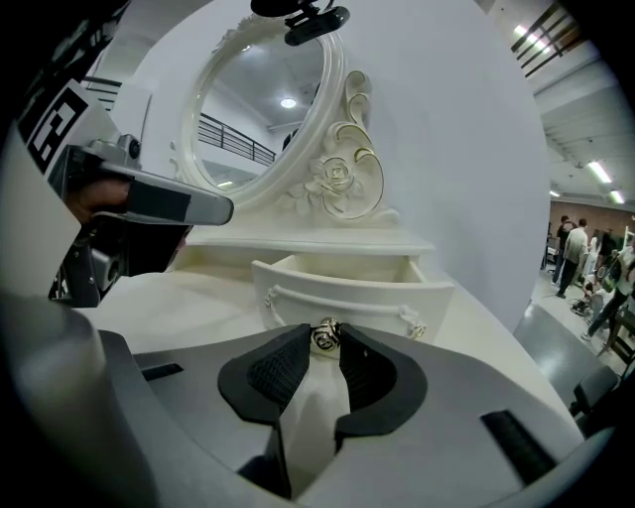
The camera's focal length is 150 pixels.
Prompt: what is distance of the small metal knob near 326,334 to the camera
(Unit: mm) Roughly is fine. Tell me briefly.
Response: I'd say 81 mm.

Prompt: Next, the distance between pixel 350,209 and pixel 297,146. (Unit: mm) Roughly is fine. Tell me briefly.
Response: Straight line: 156 mm.

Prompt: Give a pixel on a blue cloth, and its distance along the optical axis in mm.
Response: No blue cloth in view, so I can't say.

